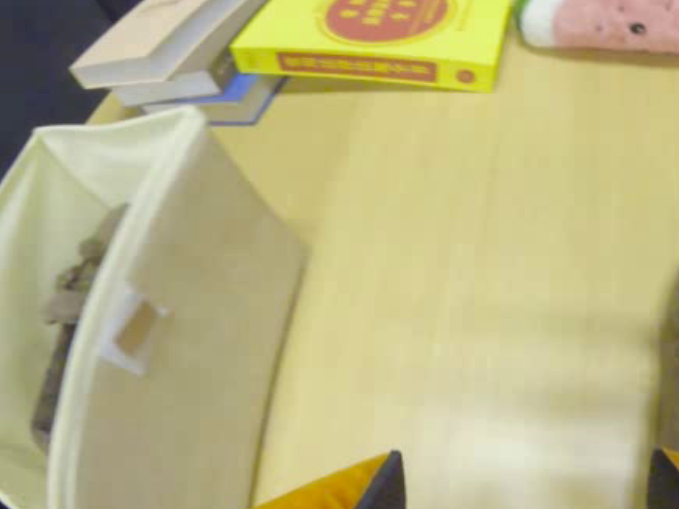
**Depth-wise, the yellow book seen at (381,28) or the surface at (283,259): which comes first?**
the surface at (283,259)

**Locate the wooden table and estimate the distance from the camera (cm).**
(525,216), 34cm

